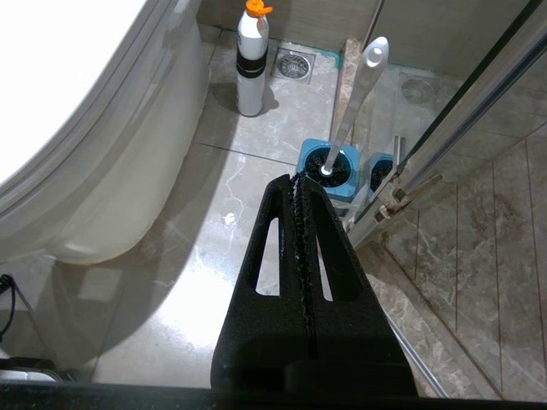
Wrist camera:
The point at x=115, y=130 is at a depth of 392 mm.
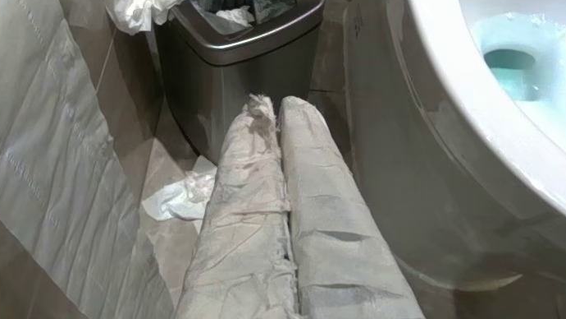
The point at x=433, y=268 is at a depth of 727 mm.
